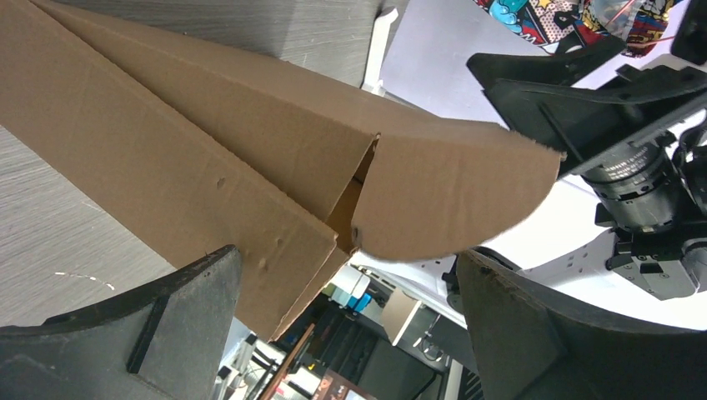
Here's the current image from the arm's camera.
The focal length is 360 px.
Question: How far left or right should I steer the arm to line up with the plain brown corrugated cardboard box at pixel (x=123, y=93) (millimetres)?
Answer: 92 mm left, approximately.

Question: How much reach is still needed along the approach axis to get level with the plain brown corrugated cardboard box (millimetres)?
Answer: Approximately 46 mm.

